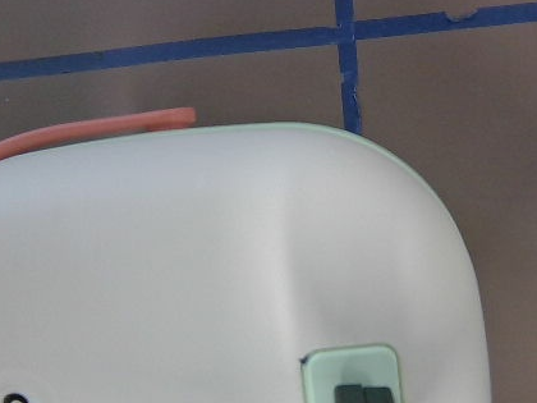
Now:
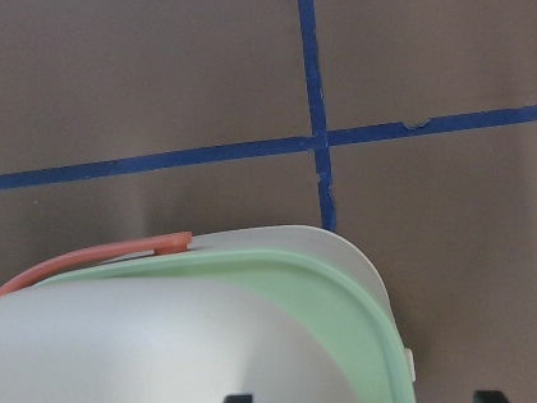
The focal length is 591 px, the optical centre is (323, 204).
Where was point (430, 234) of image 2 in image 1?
[471, 148]
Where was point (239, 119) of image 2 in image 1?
[249, 4]
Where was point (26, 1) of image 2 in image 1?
out of view
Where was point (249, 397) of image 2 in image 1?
moved
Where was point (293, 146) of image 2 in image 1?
[313, 38]
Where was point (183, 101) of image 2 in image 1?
out of view
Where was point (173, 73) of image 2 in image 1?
out of view
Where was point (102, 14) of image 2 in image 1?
out of view
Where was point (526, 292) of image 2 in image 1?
out of view
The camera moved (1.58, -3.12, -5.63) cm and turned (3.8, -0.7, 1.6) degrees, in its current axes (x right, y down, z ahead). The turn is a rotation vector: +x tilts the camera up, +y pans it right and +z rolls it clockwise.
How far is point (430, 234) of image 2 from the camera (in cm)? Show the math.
Match in image 1: (471, 148)
Lens distortion: small
Without the rotation = (471, 148) rotated by (-3.8, 0.7, -1.6) degrees = (477, 183)
Disparity in y = 183 − 234 = -51 px
Pixels from centre = 183 − 204 = -21 px
Depth = (focal length × move down − pixels from centre × move ahead) ÷ disparity = (591 × (-3.12) − (-21) × (-5.63)) ÷ (-51) = (-1843.92 − 118.23) ÷ (-51) = -1962.15 ÷ (-51) = 38.5 cm
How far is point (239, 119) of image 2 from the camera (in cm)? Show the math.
Match in image 1: (249, 4)
Lens distortion: small
Without the rotation = (249, 4) rotated by (-3.8, 0.7, -1.6) degrees = (253, 49)
Disparity in y = 49 − 119 = -70 px
Pixels from centre = 49 − 204 = -155 px
Depth = (focal length × move down − pixels from centre × move ahead) ÷ disparity = (591 × (-3.12) − (-155) × (-5.63)) ÷ (-70) = (-1843.92 − 872.65) ÷ (-70) = -2716.57 ÷ (-70) = 38.8 cm
